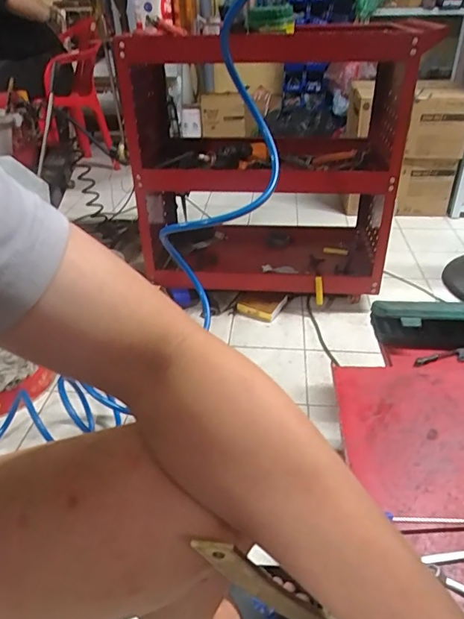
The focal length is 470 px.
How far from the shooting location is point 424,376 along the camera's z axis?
2.768ft

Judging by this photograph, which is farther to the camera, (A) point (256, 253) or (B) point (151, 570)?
(A) point (256, 253)

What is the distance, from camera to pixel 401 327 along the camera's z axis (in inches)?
35.59

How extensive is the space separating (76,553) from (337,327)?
40.53 inches

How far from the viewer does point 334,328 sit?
1235 millimetres

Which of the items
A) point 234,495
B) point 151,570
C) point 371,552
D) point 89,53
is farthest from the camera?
point 89,53

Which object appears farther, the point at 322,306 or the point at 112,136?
the point at 112,136

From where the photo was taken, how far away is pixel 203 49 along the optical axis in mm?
958

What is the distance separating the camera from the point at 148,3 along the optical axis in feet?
3.144

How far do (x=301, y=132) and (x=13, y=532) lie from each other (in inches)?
76.64

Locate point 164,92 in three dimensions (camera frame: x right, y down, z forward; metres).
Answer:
(-0.183, -0.587, 1.271)

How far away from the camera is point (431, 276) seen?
143.4 centimetres

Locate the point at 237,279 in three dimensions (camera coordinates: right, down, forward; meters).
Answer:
(0.016, -0.088, 1.366)

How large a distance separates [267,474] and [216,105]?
2.324 m

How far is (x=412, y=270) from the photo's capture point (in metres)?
1.465

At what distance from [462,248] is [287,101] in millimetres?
1536

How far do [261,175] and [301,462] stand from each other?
0.957m

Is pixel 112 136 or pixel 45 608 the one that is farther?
pixel 112 136

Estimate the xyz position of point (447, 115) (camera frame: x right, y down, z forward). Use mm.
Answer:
(667, -597, 1447)

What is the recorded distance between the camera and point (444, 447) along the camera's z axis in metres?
0.717

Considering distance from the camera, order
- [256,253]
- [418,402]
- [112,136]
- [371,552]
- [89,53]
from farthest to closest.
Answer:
1. [112,136]
2. [89,53]
3. [256,253]
4. [418,402]
5. [371,552]

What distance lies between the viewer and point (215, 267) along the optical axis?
57.43 inches

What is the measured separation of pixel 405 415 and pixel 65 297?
2.204ft
